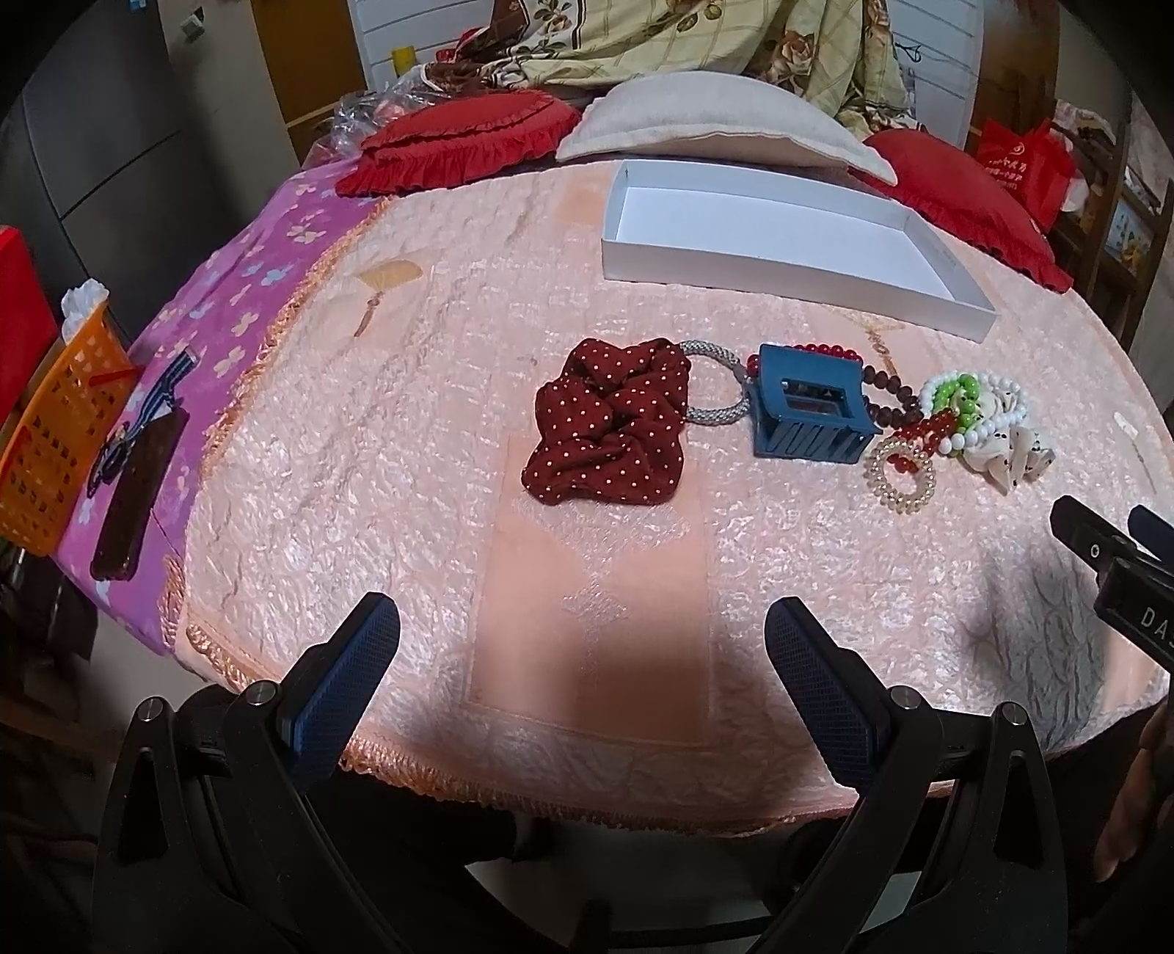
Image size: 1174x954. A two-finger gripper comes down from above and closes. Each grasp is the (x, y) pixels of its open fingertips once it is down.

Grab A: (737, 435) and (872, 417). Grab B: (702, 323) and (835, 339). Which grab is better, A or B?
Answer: A

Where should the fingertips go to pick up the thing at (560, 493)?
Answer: [[531, 407], [703, 401]]

